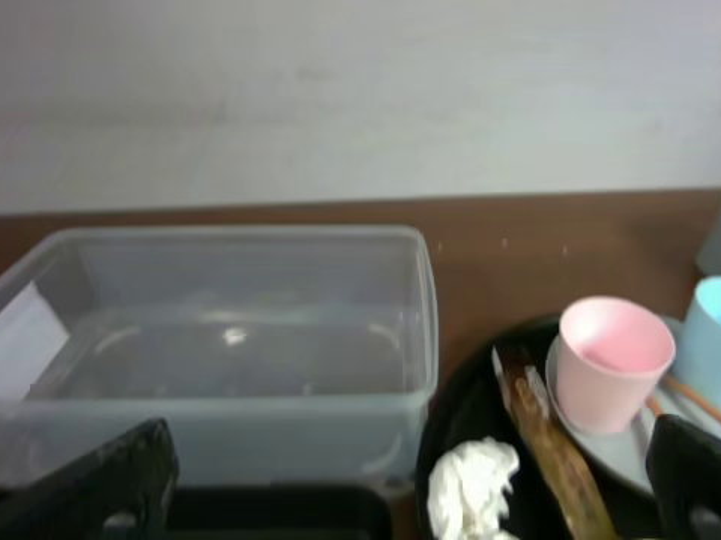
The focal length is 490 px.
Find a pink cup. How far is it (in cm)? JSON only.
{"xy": [616, 344], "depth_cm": 36.9}
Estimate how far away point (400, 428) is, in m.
0.295
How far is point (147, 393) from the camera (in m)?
0.397
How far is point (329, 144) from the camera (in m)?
0.626
